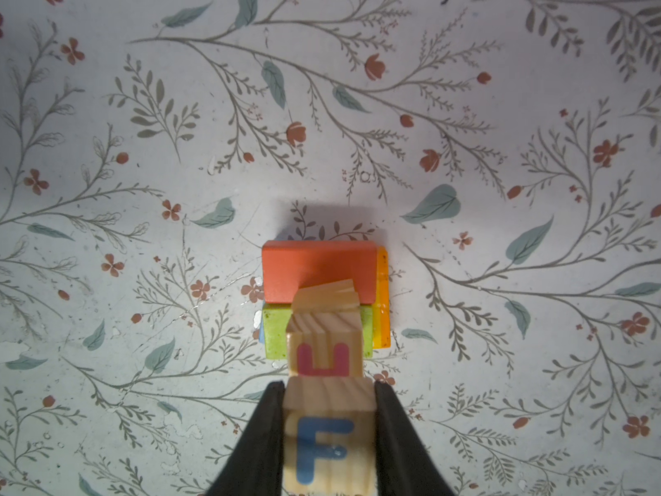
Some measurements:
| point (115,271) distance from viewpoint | 18 centimeters |
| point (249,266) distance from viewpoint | 18 centimeters |
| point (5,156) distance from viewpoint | 16 centimeters |
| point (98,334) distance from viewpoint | 19 centimeters |
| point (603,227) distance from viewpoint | 16 centimeters |
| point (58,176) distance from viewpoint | 17 centimeters |
